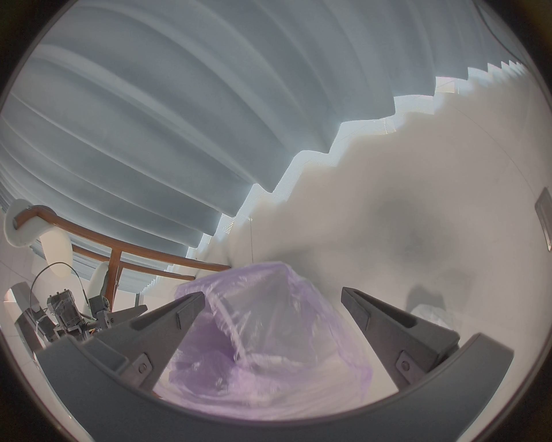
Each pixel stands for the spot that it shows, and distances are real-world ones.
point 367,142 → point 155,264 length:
1.357 m.
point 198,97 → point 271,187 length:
0.327 m.
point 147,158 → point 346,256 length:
0.574 m.
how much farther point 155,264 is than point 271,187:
0.406 m.
